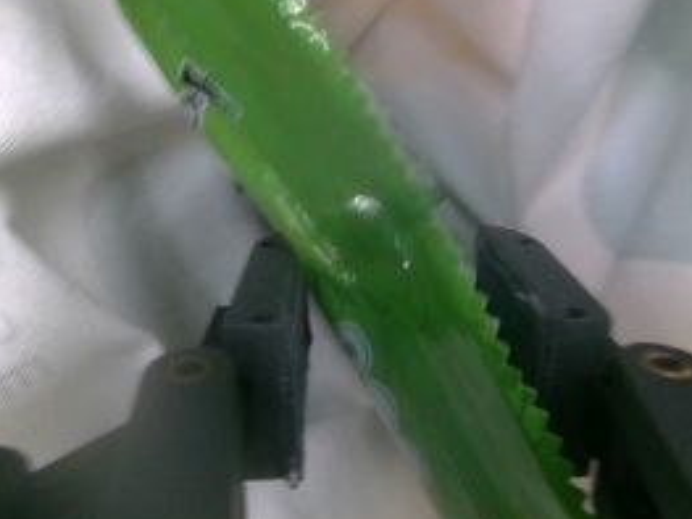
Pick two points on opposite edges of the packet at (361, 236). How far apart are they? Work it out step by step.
True size ≈ 2.3 cm
Opposite edges: (305, 272), (430, 194)
Size in the image = √((430 − 305)² + (272 − 194)²) = 147 px
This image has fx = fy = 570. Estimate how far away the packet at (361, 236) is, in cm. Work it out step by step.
Distance from the camera = focal length × true size ÷ size in the image = 570 × 2.3 ÷ 147 = 8.9 cm
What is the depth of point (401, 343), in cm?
8.1
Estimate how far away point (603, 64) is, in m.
0.156
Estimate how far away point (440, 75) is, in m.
0.196
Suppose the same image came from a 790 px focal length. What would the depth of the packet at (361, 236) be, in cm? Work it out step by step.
Distance from the camera = focal length × true size ÷ size in the image = 790 × 2.3 ÷ 147 = 12.4 cm
